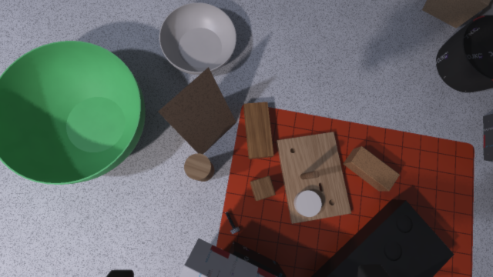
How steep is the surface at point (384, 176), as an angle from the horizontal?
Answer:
0 degrees
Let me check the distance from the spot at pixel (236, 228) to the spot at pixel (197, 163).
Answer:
11.3cm
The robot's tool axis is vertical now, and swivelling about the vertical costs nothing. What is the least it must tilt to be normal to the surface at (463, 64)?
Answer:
89 degrees
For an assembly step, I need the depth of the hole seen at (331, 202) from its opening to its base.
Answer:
0.6cm
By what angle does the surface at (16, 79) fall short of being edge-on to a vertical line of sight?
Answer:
7 degrees
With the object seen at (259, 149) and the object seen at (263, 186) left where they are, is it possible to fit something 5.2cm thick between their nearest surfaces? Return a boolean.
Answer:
false
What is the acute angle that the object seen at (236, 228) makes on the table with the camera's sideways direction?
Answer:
63 degrees
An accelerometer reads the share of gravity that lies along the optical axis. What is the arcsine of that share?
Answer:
79 degrees
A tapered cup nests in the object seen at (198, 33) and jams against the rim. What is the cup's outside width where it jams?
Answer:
10.5cm
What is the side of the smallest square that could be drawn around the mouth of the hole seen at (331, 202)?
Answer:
0.8cm
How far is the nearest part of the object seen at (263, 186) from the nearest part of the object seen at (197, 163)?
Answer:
5.1cm
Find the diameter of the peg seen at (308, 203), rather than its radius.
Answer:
3.5cm
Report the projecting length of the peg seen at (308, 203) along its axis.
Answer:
1.2cm
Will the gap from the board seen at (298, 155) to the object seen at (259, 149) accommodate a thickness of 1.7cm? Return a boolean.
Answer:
false
